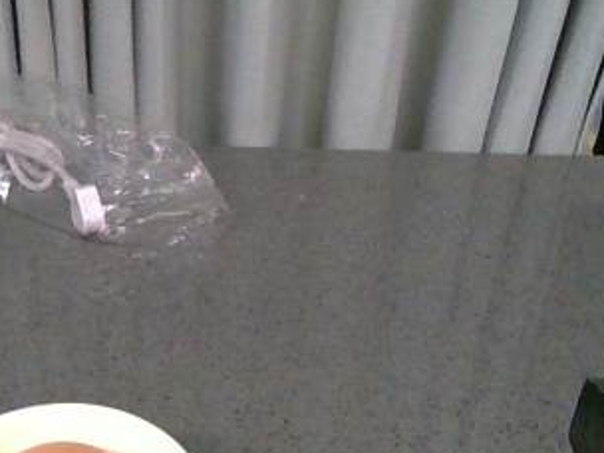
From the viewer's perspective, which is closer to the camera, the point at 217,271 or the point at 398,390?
the point at 398,390

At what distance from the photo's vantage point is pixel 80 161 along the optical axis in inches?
21.76

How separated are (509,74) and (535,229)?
153mm

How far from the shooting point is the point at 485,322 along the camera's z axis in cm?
49.4

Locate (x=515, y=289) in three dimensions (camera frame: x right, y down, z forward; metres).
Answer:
(0.132, 0.040, 0.528)

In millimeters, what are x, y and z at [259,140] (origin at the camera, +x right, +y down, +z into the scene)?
(-38, -75, 689)

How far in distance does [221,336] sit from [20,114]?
0.27m

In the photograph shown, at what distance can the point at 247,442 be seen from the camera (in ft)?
1.26

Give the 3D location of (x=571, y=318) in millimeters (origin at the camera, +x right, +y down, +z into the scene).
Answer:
(159, 55, 506)

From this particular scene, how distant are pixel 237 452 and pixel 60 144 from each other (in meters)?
0.30

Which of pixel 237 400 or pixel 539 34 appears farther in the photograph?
pixel 539 34

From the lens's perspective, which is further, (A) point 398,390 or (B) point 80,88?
(B) point 80,88

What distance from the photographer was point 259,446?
15.11 inches

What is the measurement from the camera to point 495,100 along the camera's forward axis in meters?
0.70

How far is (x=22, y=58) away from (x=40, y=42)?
0.02m

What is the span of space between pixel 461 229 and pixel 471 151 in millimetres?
141

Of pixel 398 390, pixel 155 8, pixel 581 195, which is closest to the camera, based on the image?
pixel 398 390

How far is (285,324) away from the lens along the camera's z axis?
46.9 cm

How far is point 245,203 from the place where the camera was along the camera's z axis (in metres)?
0.59

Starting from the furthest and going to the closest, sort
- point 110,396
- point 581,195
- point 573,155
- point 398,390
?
point 573,155
point 581,195
point 398,390
point 110,396

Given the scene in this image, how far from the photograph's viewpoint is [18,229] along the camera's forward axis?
52.3cm

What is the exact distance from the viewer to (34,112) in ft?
1.94

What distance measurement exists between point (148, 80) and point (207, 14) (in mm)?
72
